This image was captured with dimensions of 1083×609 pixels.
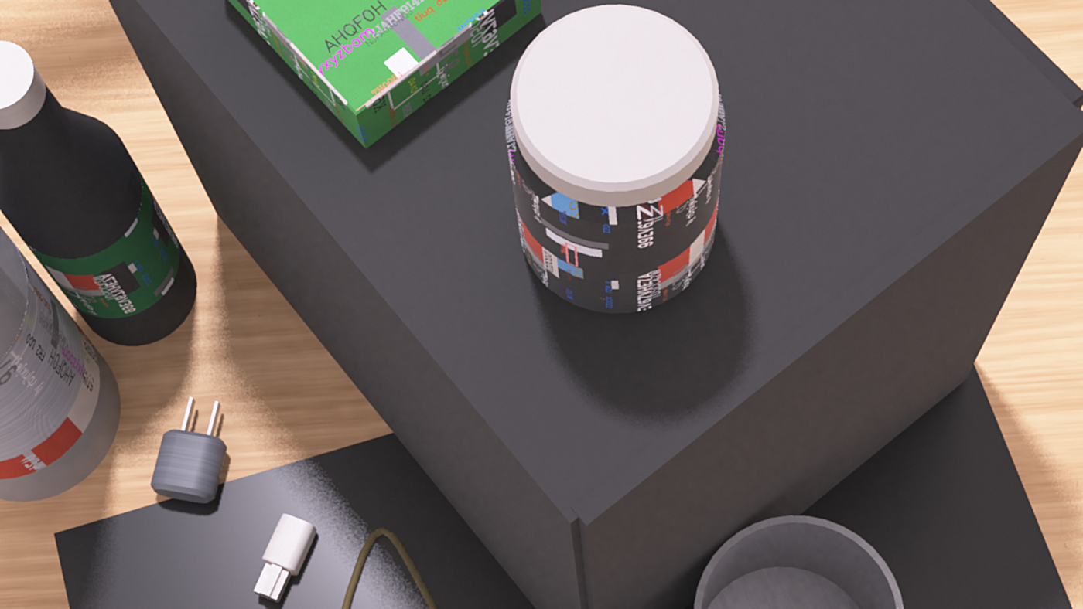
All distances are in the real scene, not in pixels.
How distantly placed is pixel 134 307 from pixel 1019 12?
47.3cm

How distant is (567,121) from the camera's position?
1.859 ft

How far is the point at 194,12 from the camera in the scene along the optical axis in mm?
702

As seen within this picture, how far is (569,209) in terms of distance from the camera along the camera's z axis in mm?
577

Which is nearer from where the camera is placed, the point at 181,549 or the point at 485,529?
the point at 485,529

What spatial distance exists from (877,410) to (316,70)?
306 mm

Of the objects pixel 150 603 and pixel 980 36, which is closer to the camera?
pixel 980 36

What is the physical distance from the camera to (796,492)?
2.807ft

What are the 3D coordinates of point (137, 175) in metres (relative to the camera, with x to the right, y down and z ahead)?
(-0.178, -0.057, 0.853)

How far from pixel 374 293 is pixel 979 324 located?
298mm

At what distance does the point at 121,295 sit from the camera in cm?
89.7

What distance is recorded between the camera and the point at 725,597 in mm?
895

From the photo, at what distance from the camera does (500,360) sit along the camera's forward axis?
0.649 meters

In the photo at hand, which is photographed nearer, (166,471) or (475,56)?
(475,56)

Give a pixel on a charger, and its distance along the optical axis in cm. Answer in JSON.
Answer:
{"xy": [189, 461], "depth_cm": 91.3}

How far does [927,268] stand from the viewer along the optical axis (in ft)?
2.205

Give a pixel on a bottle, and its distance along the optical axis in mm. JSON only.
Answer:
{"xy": [88, 212], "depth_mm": 823}

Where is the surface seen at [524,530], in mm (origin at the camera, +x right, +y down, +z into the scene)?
(-7, 87, 746)

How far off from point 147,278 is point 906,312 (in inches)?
14.55
